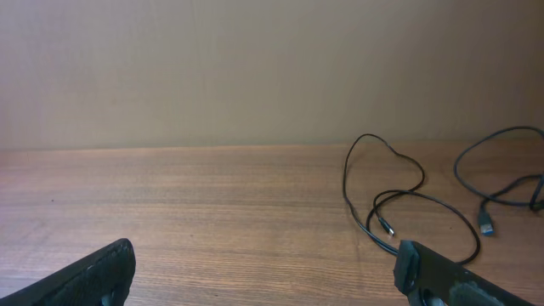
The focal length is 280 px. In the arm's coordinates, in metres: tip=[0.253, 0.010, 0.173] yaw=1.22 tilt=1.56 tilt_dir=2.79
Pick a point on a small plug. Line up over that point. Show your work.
Small plug: at (484, 218)
Spot straight below the gripper: below the picture
Error right in the picture ≈ 0.271 m
Error up in the picture ≈ 0.220 m
Picture right, in the arm's axes = (cos(yaw), sin(yaw)) = (cos(1.22), sin(1.22)) = (0.344, 0.939)
Picture up, in the arm's axes = (-sin(yaw), cos(yaw)) = (-0.939, 0.344)
Move = error right · picture right + error up · picture up = 0.271 · (0.344, 0.939) + 0.220 · (-0.939, 0.344) = (-0.113, 0.330) m
New position = tip + move = (0.253, 0.010) + (-0.113, 0.330) = (0.140, 0.340) m
Length of the move = √((-0.113)² + 0.330²) = 0.349 m
Already lined up (within 0.02 m)? 0.349 ≥ 0.02, so no
